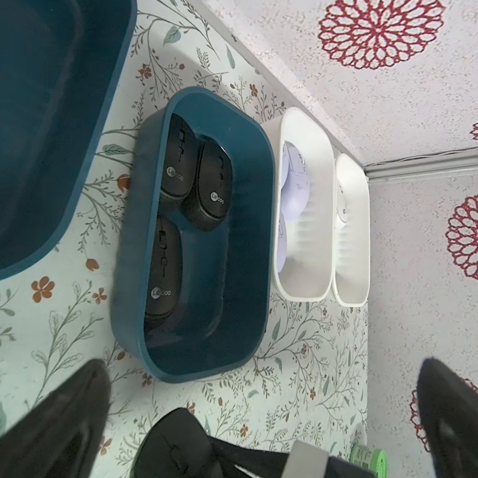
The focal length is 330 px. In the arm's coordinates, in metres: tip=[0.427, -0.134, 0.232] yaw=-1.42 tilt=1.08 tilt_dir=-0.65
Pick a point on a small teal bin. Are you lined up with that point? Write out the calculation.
Small teal bin: at (246, 214)
Spot straight below the gripper: (8, 307)
Offset right in the image ≈ 0.226 m
Offset up in the image ≈ 0.081 m
Image right, in the arm's axes = (cos(yaw), sin(yaw)) = (cos(-1.42), sin(-1.42)) = (0.150, -0.989)
Image up, in the arm's axes = (-sin(yaw), cos(yaw)) = (0.989, 0.150)
Move = offset right * image right + offset up * image up = 0.226 * (0.150, -0.989) + 0.081 * (0.989, 0.150) = (0.114, -0.211) m
Goal = tip + move = (0.427, -0.134) + (0.114, -0.211) = (0.541, -0.345) m
Distance to move = sqrt(0.114^2 + (-0.211)^2) = 0.240 m
Lined up (within 0.02 m)? 0.240 >= 0.02, so no
